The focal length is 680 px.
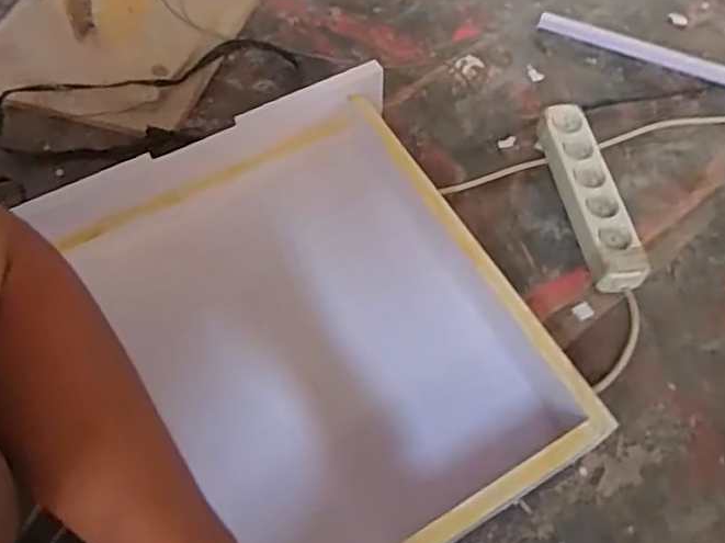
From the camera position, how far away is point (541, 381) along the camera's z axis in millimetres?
641

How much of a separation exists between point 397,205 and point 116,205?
299 mm

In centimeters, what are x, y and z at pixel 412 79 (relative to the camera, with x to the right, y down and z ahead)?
(7.1, -27.1, 93.8)

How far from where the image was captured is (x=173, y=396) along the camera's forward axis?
72.7 centimetres

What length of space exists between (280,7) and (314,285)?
0.49 m

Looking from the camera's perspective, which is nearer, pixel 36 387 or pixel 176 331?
pixel 36 387

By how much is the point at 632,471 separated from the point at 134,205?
1.893 feet

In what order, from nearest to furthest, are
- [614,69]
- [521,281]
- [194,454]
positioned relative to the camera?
[194,454]
[521,281]
[614,69]

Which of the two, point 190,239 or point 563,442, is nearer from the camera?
point 563,442

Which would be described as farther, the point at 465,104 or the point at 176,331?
the point at 465,104

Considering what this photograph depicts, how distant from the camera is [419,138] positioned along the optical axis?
885 millimetres

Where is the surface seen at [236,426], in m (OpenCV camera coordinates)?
(-0.129, 0.157, 0.712)

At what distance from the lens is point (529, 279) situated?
2.565 feet

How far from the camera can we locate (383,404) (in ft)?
2.28

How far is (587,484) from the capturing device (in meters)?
0.67

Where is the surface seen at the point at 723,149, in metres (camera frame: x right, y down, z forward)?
(0.484, -0.163, 0.887)

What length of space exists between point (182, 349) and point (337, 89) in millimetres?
336

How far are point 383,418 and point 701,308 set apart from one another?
386 millimetres

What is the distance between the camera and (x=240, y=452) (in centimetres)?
69.9

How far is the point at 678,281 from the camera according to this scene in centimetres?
78.0

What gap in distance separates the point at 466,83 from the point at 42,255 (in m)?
0.70

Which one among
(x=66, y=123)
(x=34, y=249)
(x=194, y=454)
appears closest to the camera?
(x=34, y=249)

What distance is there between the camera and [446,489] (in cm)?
61.8
